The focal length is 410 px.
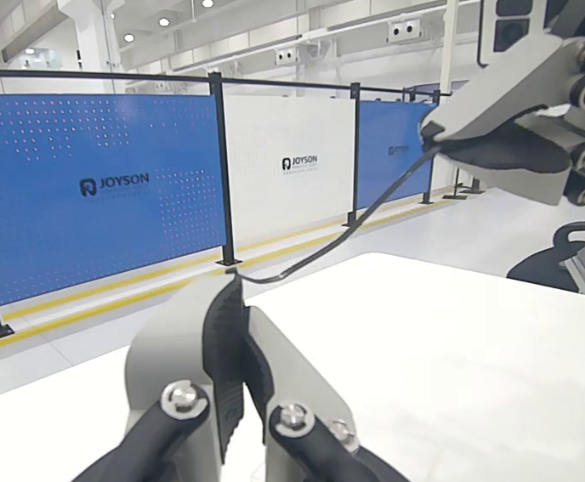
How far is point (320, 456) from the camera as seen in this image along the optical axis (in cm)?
7.6

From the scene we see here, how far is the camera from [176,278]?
246.1cm

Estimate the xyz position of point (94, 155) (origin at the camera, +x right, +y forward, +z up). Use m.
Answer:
(-0.996, 2.024, 0.445)

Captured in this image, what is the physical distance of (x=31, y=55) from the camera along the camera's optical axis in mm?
5649

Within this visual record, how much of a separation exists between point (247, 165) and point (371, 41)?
12.689 ft

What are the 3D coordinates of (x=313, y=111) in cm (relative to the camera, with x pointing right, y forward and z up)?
(13.8, 309.9, 90.7)

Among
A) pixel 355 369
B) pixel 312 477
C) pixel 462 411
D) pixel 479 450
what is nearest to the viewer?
pixel 312 477

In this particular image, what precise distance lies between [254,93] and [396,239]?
1.442 metres

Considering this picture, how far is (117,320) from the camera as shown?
192.3cm

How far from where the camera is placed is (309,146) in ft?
10.254

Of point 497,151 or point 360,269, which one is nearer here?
point 497,151

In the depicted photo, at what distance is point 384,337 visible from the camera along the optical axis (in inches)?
19.50

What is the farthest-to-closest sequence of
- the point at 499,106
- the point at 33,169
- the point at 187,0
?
the point at 187,0 > the point at 33,169 > the point at 499,106

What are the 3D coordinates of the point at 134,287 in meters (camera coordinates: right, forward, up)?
(-0.919, 2.289, -0.263)

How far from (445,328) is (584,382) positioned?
151mm

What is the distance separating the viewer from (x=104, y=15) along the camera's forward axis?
17.227 ft

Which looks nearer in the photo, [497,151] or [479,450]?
[497,151]

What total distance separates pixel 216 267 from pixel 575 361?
2378mm

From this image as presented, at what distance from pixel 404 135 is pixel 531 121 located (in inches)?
151.75

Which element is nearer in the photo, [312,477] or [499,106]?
[312,477]

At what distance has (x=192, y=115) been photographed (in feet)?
7.898

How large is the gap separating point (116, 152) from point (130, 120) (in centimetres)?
18.5

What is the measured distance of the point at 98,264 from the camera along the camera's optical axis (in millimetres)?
2108
